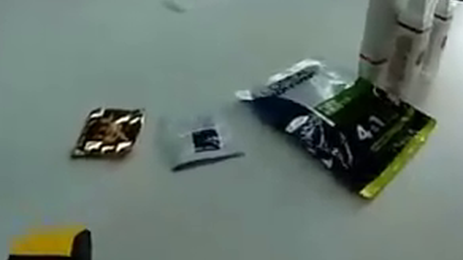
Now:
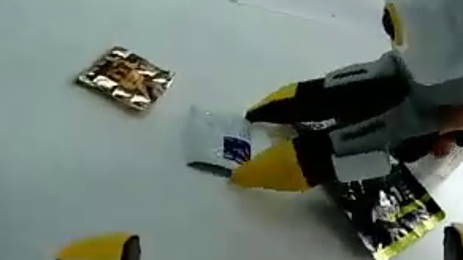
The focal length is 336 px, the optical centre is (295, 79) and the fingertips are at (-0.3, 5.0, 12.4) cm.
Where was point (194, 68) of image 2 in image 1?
[160, 94]
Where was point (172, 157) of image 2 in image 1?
[159, 177]
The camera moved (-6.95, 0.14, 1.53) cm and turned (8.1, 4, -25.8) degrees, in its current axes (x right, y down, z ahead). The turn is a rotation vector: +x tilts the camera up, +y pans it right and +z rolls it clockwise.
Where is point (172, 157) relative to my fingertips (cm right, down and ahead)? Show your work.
In image 1: (159, 177)
Lens distortion: too large to triangulate
Depth ≈ 20.3 cm
Right of the camera ≈ -8.0 cm
Down from the camera ≈ 5.0 cm
From the fingertips = (right, down, depth) − fingertips = (-8.0, 5.0, 20.3) − (-0.3, 5.0, 12.4) = (-7.7, 0.0, 7.9) cm
Would closing now pinch that exact spot? no
